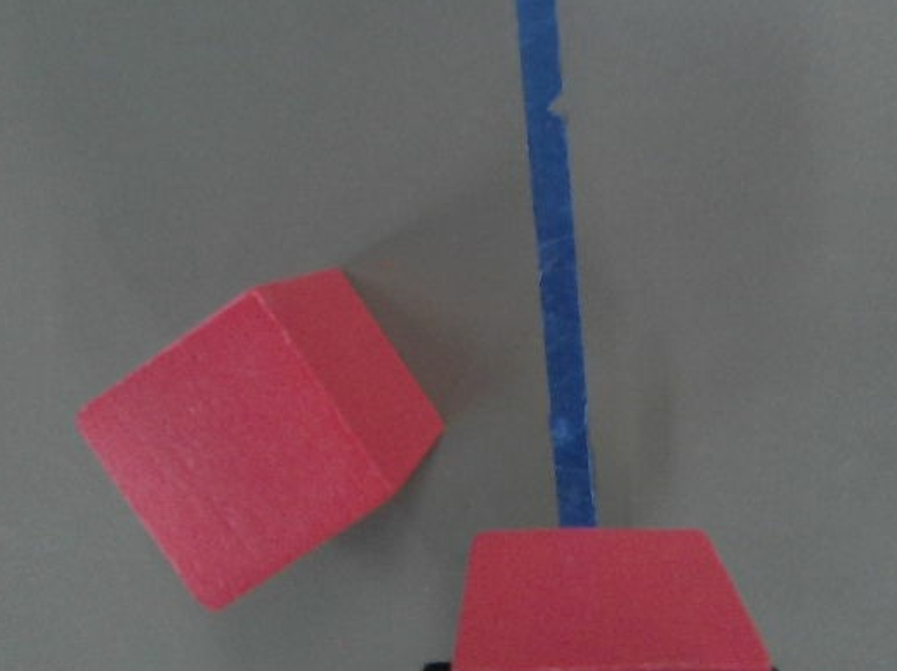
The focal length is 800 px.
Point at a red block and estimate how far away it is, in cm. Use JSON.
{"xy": [280, 420], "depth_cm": 14.6}
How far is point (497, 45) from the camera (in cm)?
18.9
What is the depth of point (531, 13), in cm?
18.8
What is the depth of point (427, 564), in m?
0.200
